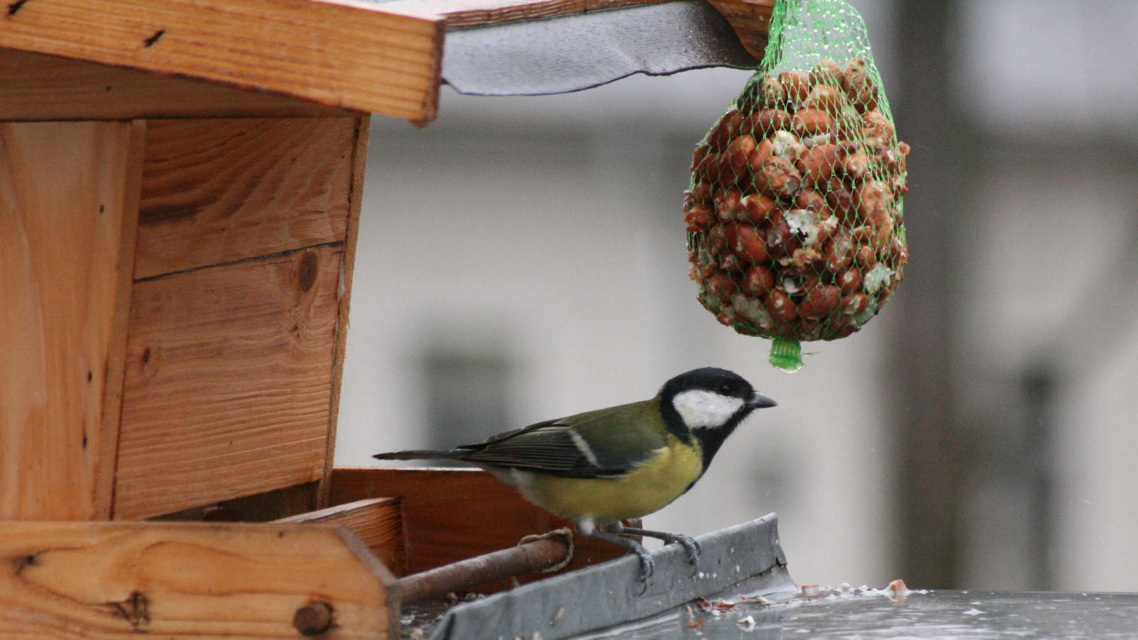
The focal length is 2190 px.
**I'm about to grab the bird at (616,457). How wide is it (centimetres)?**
6.0 centimetres.

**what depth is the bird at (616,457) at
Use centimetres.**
73.6 centimetres.

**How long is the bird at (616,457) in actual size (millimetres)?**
135 millimetres.

